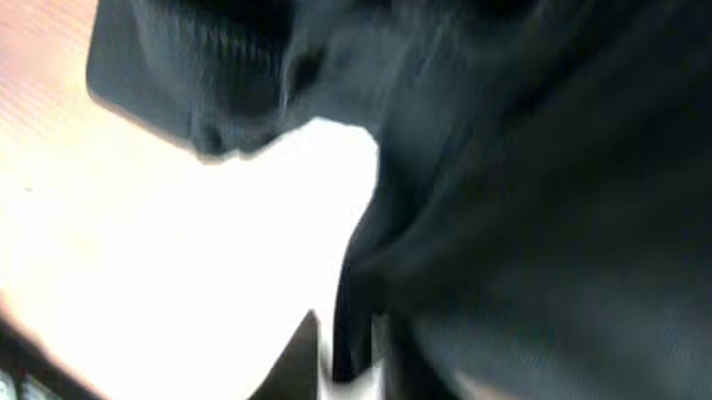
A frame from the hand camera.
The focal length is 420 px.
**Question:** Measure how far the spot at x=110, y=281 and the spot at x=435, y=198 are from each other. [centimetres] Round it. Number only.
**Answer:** 22

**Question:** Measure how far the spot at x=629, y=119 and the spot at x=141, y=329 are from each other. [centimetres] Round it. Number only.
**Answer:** 29

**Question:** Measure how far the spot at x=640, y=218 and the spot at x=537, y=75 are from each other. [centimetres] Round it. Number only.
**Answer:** 5

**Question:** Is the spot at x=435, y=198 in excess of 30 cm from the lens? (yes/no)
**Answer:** No

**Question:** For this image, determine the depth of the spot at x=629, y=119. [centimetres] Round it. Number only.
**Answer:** 12

